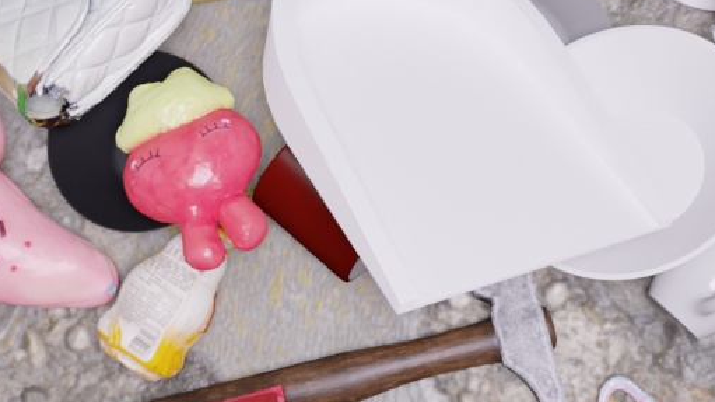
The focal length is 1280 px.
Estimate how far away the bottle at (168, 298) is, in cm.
84.3
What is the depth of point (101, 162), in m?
0.844
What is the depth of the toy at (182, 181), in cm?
81.2
